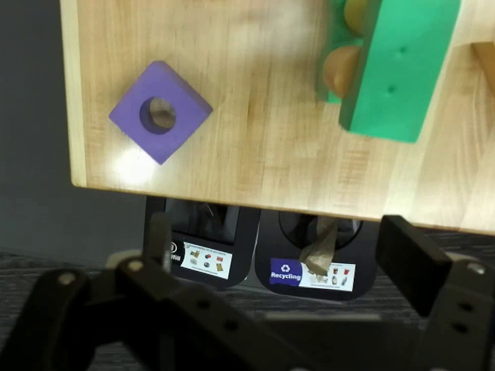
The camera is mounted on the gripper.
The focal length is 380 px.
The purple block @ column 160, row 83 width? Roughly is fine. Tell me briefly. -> Just about 7 cm.
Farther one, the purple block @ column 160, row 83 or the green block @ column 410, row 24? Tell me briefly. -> Looks like the purple block.
